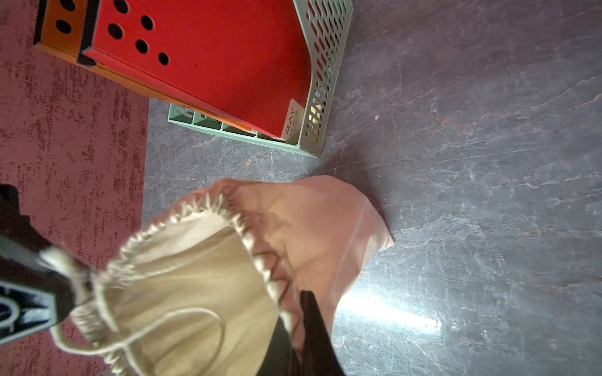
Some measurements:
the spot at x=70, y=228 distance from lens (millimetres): 540
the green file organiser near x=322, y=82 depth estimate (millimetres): 334
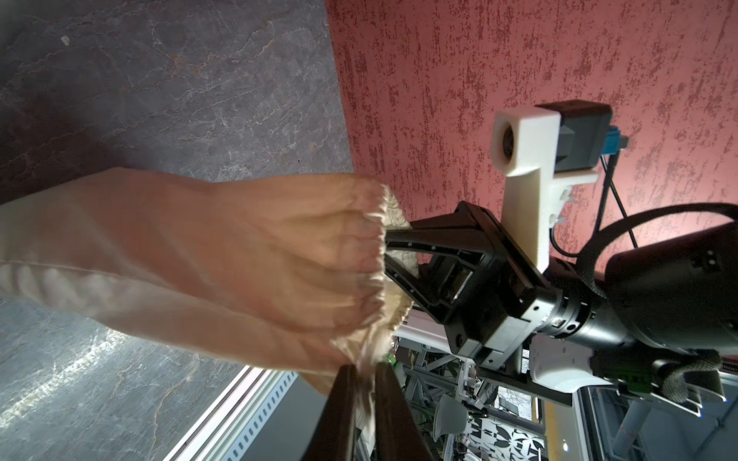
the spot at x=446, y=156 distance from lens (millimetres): 640
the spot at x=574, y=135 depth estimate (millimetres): 126
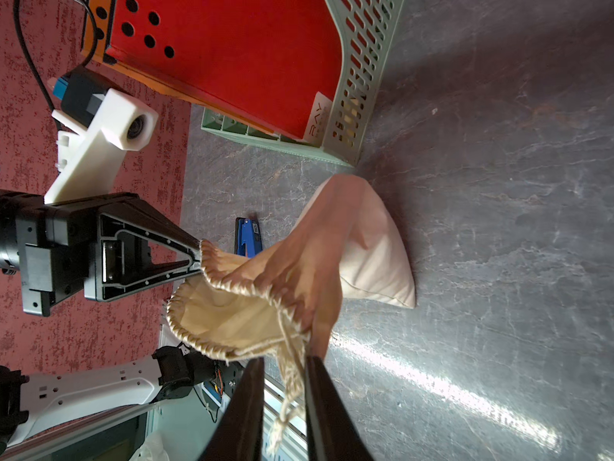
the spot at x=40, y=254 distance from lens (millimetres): 137
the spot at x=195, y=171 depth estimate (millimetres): 697
